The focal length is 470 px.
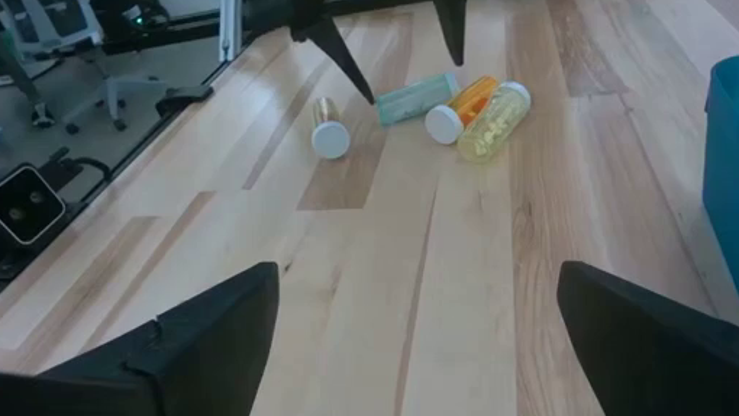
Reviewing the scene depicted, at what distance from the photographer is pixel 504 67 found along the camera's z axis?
396 millimetres

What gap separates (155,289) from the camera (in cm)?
27.7

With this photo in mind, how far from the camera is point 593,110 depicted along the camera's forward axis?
31.6cm

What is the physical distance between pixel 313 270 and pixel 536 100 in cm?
20.9

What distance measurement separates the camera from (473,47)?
1.453 feet

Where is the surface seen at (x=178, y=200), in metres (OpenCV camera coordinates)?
(-0.141, -0.005, 0.348)

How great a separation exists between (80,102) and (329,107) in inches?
123.52

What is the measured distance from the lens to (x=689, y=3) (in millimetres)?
410

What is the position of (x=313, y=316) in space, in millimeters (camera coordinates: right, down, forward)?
(-28, 54, 234)

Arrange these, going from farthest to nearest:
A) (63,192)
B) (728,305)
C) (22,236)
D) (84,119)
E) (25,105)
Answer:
(25,105) → (84,119) → (63,192) → (22,236) → (728,305)

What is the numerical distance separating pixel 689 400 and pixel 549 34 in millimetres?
422

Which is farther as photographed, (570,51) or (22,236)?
(570,51)

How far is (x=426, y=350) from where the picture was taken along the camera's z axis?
20.5 centimetres

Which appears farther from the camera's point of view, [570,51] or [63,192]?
[570,51]

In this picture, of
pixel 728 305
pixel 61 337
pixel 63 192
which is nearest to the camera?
pixel 728 305

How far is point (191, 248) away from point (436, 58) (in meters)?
0.281

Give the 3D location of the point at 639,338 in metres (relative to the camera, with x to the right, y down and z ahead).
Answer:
(0.045, 0.022, 0.077)

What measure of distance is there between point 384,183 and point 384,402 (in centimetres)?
14.9

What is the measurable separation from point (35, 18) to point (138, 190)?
2822 mm

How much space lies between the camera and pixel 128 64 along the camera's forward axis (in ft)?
10.696

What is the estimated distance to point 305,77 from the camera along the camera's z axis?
18.82 inches

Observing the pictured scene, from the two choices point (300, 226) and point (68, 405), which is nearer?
point (68, 405)

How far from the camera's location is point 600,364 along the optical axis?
0.293 ft
